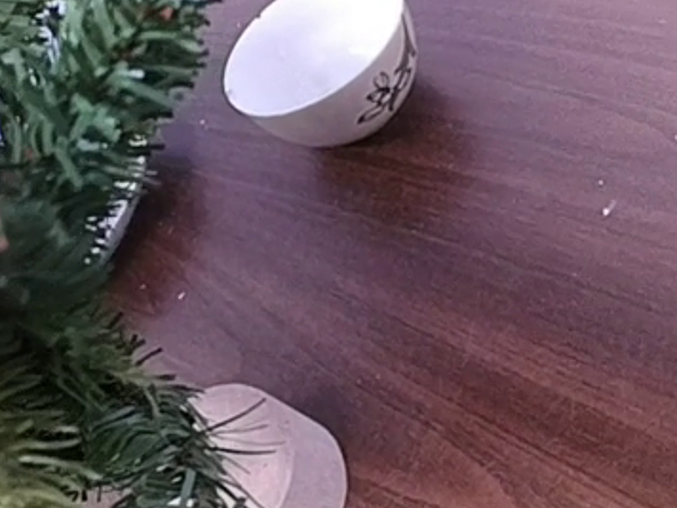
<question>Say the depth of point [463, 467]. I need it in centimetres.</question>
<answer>Point [463, 467] sits about 25.9cm away.</answer>
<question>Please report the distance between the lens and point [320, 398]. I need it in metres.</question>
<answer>0.308m from the camera.</answer>
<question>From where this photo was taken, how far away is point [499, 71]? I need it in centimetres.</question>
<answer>About 35.7cm.</answer>
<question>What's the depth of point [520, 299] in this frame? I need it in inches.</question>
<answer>11.2in or so.</answer>
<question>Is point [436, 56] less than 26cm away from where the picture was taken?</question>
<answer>No.</answer>
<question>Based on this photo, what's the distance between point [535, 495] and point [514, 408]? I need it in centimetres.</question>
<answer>roughly 3.9cm</answer>
